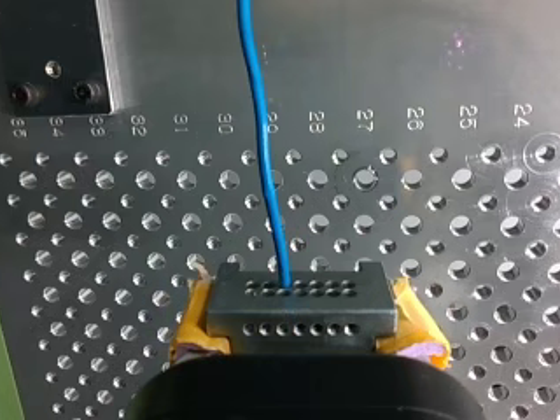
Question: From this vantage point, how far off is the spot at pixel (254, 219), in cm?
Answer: 23.9

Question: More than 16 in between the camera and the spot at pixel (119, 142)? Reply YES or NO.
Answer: NO

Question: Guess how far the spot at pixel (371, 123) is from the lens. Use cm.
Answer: 21.6

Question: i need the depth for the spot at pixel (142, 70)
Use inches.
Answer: 9.0

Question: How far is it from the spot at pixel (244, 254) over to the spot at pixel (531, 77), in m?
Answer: 0.140

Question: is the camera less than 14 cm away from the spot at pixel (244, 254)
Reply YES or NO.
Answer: NO

